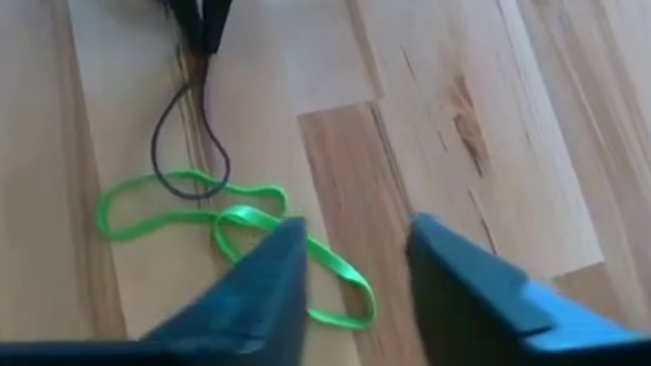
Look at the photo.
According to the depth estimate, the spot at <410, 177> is 233 mm from the camera.
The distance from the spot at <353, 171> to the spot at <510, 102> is 91 mm.
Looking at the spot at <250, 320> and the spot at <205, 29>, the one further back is the spot at <205, 29>.
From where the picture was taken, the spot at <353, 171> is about 228 mm away.
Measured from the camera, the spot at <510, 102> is 251 mm away.
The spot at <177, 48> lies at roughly 220 mm from the camera.
